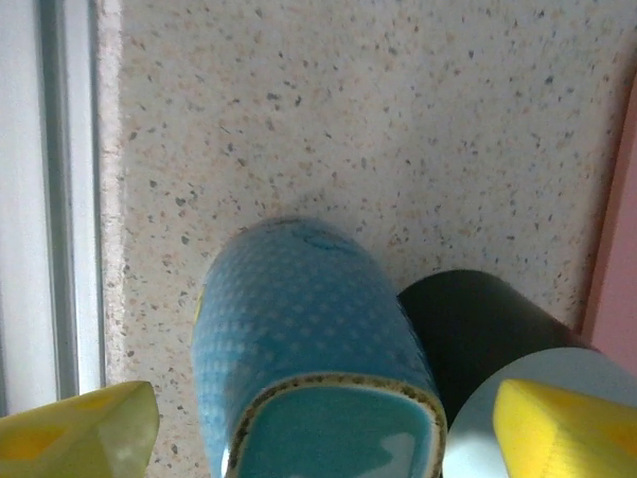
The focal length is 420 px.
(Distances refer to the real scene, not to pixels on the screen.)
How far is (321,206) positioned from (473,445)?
10.7cm

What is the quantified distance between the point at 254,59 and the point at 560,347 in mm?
153

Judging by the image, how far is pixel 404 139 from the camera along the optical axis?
0.598 feet

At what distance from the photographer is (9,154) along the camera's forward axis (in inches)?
6.30

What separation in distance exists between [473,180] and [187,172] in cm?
12.7

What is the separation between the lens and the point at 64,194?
16.6cm

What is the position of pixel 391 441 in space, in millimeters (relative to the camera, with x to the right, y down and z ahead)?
(16, 45, 92)

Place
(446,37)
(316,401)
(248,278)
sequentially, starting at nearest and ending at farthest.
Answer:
(316,401) → (248,278) → (446,37)

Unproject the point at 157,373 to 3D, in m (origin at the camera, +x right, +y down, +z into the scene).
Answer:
(-0.074, 0.062, 0.188)

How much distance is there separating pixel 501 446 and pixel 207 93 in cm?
15.5

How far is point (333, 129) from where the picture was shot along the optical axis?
0.580ft

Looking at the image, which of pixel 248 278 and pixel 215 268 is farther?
pixel 215 268

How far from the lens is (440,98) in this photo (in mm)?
181

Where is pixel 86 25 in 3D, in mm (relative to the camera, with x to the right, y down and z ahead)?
(-87, -80, 155)

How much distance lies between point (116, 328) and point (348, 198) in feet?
0.383

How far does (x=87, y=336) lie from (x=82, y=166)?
0.073m

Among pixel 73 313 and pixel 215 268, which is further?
pixel 73 313

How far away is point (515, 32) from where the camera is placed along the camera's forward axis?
0.589ft

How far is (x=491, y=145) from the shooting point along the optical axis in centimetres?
18.9

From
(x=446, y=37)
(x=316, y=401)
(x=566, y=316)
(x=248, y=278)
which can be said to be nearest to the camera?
(x=316, y=401)

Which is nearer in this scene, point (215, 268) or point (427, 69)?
point (215, 268)

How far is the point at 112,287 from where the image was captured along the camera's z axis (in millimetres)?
177

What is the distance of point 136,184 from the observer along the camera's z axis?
0.557 feet
